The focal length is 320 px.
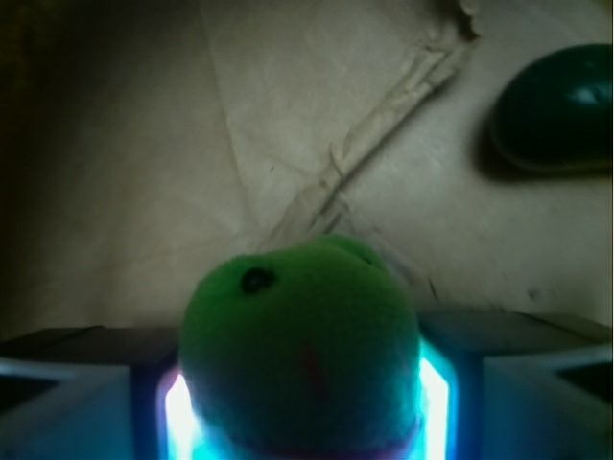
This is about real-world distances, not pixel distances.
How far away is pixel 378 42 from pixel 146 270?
0.250 ft

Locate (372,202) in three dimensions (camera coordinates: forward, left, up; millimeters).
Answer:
(69, -18, 7)

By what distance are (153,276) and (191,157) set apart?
1.26 inches

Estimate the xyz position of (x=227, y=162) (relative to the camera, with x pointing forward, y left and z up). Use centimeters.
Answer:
(7.4, 1.5, 1.7)

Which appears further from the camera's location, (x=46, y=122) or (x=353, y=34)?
(x=46, y=122)

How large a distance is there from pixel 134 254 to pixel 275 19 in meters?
0.067

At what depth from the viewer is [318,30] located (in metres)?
0.066

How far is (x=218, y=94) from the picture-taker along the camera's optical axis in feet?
0.240

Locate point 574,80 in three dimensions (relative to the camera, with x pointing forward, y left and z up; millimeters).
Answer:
(43, -43, 23)

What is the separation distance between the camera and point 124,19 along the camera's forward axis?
7.7 cm

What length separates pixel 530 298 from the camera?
0.064 m

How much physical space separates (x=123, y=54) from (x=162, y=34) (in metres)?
0.012

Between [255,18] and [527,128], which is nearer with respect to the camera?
[527,128]

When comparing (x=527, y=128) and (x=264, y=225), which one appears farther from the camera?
(x=264, y=225)

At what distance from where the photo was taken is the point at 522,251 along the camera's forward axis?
0.063m

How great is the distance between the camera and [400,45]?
0.201ft

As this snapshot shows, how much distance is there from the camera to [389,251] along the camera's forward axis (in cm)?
6.9

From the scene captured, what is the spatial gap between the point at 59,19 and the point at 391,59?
0.092m

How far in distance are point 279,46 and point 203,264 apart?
0.175 ft

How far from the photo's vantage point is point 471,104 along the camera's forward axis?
2.45 inches

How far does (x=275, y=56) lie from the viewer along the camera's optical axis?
6.9 centimetres
